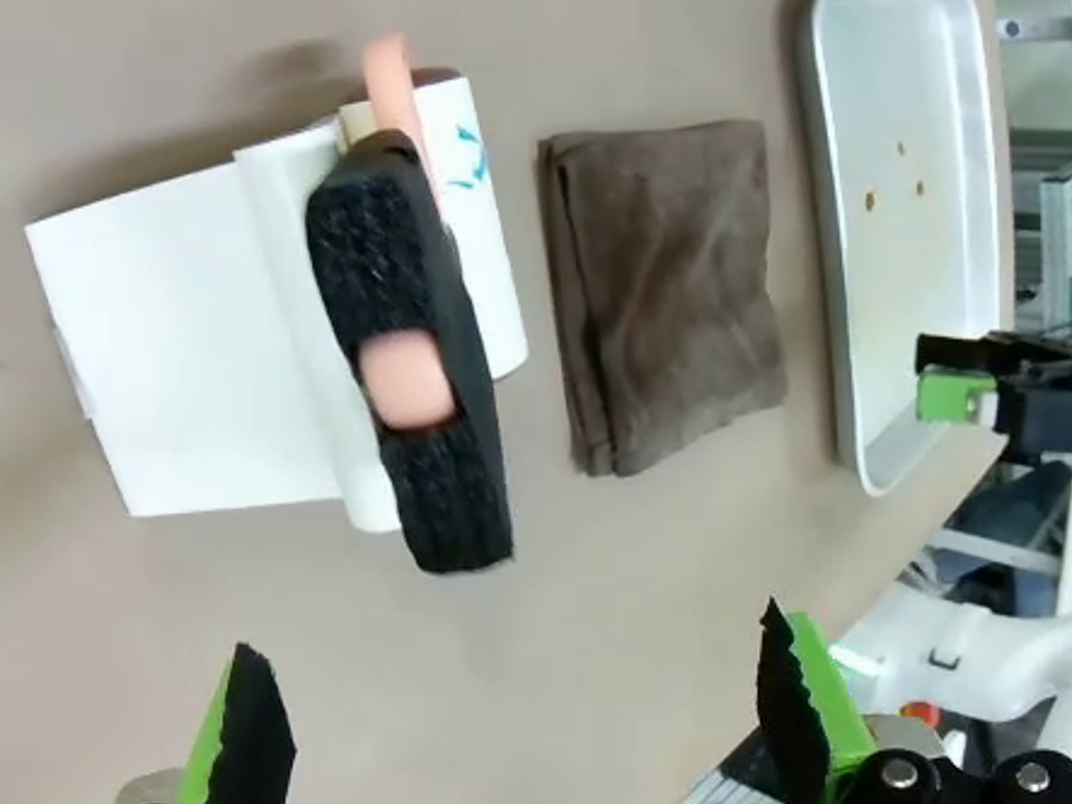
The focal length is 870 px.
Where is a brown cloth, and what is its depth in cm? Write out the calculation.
Location: (652, 216)
Endpoints: (650, 132), (676, 448)
Apparent size = √((676 − 650)² + (448 − 132)²) = 317 px
Real size ≈ 16.0 cm
Depth = focal length × real size ÷ apparent size = 870 × 16.0 ÷ 317 = 43.9 cm
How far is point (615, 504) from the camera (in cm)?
44.6
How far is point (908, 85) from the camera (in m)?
0.60
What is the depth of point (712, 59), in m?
0.44
